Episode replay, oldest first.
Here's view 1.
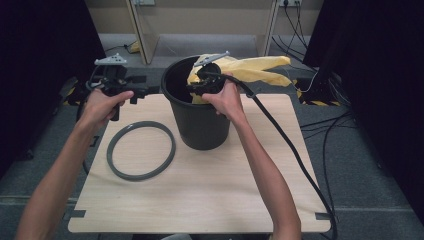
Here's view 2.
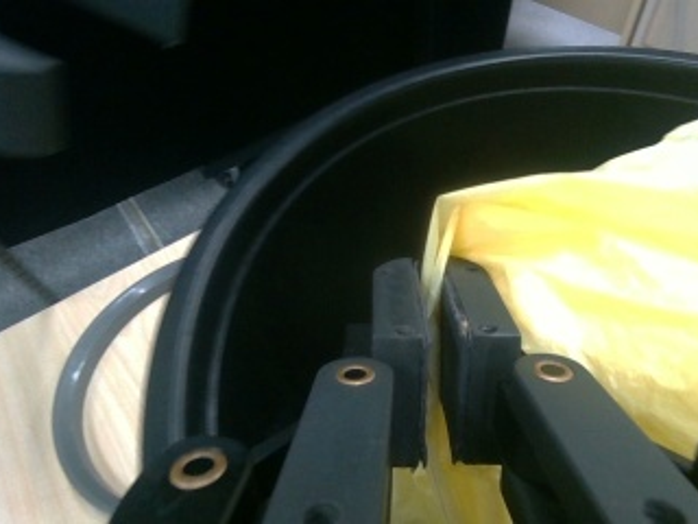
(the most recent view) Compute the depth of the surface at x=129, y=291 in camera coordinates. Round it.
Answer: 0.46 metres
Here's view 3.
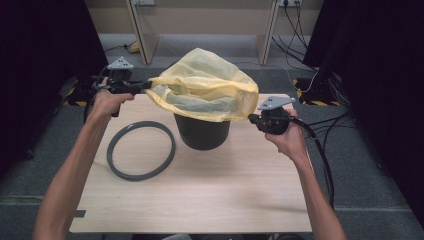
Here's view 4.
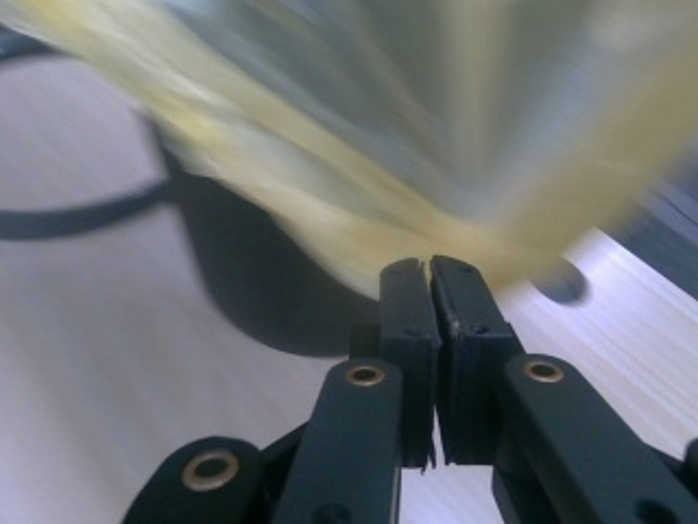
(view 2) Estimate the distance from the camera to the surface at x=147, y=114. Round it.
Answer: 1.23 metres
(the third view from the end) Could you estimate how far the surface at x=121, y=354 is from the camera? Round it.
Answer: 0.43 metres
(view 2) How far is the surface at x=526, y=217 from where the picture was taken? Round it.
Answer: 0.11 metres
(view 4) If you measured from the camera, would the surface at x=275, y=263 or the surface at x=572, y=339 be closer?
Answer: the surface at x=275, y=263
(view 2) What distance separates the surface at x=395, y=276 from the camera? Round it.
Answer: 0.10 metres
